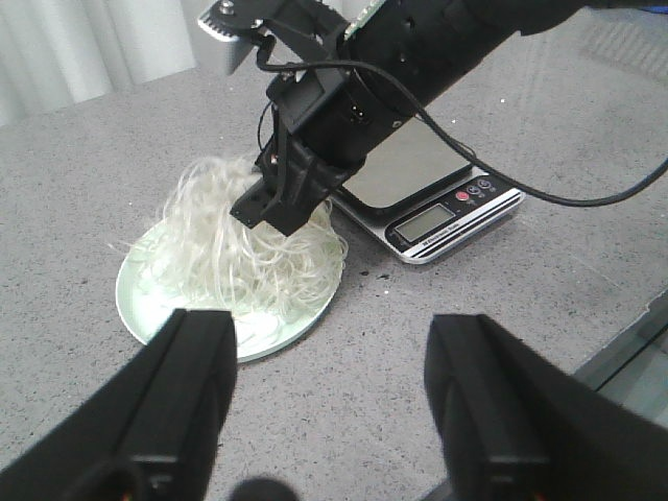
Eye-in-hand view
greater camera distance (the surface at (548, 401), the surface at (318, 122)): the surface at (318, 122)
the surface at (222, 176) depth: 40 centimetres
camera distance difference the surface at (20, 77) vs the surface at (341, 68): 41 centimetres
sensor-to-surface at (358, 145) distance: 31 centimetres
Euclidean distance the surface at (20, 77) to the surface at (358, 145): 59 centimetres
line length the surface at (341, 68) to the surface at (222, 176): 16 centimetres
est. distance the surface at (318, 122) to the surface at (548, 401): 24 centimetres
